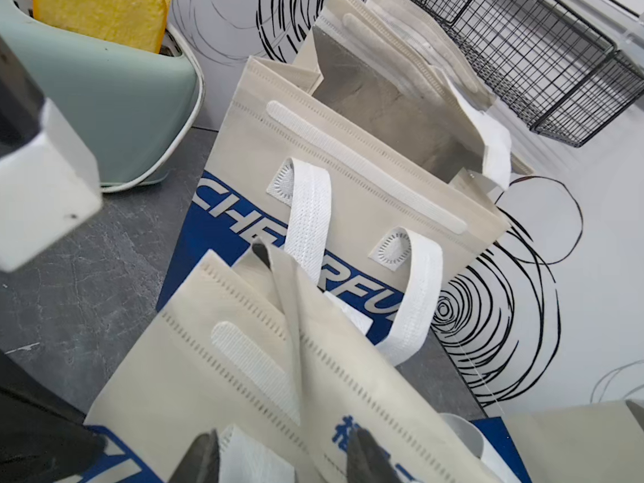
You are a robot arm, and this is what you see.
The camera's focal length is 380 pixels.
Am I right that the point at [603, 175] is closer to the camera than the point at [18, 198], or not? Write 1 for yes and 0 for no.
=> 0
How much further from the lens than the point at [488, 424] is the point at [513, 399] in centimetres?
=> 32.5 cm
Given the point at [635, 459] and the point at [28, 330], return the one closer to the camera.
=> the point at [635, 459]
